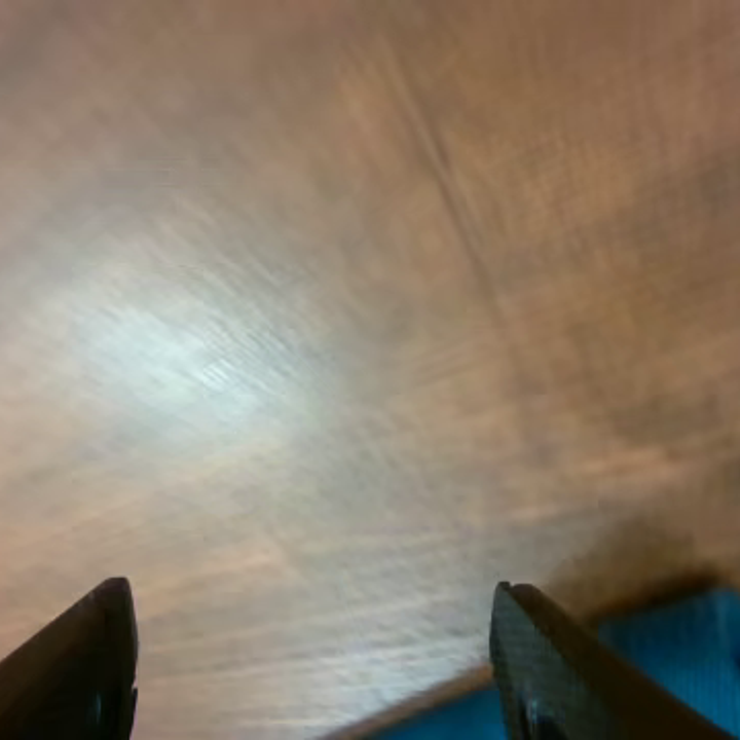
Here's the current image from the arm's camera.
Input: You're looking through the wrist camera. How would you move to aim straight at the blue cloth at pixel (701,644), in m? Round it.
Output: 0.07 right and 0.03 down
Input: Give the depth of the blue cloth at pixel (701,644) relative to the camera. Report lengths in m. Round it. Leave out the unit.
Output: 0.13
